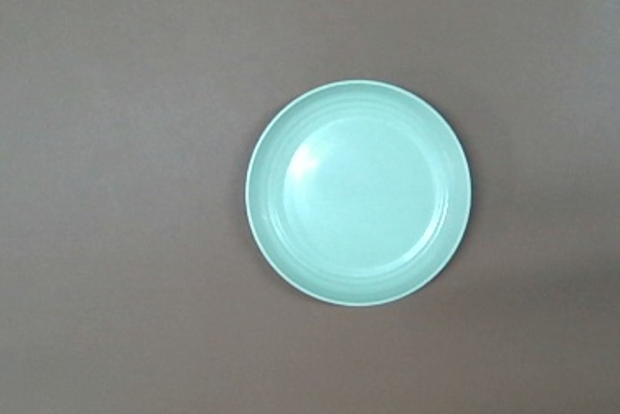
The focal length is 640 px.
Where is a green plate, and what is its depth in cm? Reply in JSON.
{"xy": [359, 174], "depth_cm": 57.9}
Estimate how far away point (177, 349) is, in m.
0.616
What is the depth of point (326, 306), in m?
0.604
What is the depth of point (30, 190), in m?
0.597
